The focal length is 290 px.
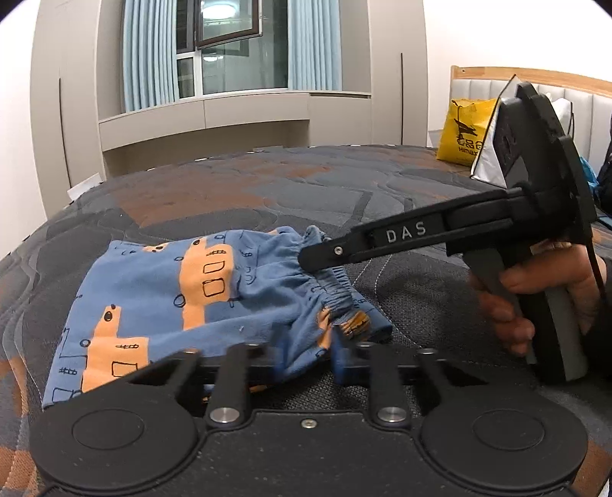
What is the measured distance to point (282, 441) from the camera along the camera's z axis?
2.15 inches

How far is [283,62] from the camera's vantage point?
217.2cm

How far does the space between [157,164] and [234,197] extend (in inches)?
68.56

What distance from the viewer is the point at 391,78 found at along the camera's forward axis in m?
1.774

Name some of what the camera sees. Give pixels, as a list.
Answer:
- window (230, 50)

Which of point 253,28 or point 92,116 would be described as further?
point 253,28

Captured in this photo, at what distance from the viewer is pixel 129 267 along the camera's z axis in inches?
7.78

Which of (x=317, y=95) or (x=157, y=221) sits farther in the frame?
(x=317, y=95)

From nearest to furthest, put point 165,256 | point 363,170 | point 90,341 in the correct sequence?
point 90,341 < point 165,256 < point 363,170

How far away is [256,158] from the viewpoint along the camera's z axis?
1.051 m

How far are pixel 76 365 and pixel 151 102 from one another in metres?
2.286

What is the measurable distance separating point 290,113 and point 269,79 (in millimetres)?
911

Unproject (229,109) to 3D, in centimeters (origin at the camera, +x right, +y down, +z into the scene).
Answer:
(-50.8, -96.2, 155.2)

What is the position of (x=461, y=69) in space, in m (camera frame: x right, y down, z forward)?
(0.981, -1.268, 1.348)

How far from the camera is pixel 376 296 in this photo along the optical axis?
25.2 centimetres

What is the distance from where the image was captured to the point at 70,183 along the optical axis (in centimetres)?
133.1

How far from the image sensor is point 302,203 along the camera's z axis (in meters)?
0.504

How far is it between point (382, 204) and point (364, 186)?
0.134m
